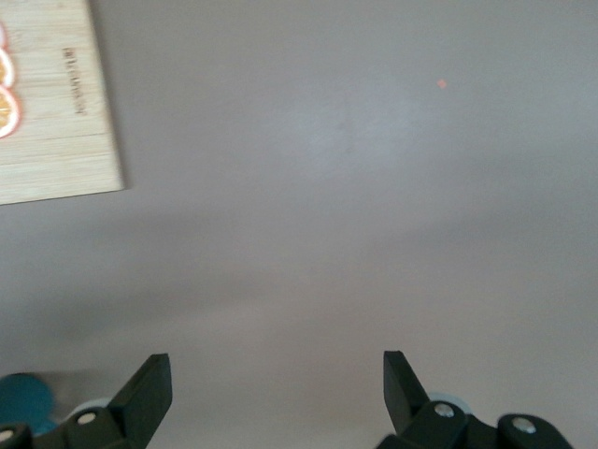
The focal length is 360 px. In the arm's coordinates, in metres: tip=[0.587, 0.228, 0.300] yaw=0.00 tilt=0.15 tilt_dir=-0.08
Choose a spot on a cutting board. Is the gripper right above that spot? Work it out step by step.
Cutting board: pixel (61, 153)
Going straight down, the gripper lands at: (254, 243)
Error right in the image ≈ -0.209 m
Error up in the image ≈ 0.113 m
Image right, in the arm's axes = (cos(yaw), sin(yaw)) = (cos(0.00), sin(0.00)) = (1.000, 0.000)
Image up, in the arm's axes = (-sin(yaw), cos(yaw)) = (0.000, 1.000)
Move = error right × image right + error up × image up = -0.209 × (1.000, 0.000) + 0.113 × (0.000, 1.000) = (-0.209, 0.113) m
Goal = tip + move = (0.587, 0.228) + (-0.209, 0.113) = (0.378, 0.341) m
Length of the move = √((-0.209)² + 0.113²) = 0.238 m
Lined up (within 0.02 m)? 0.238 ≥ 0.02, so no
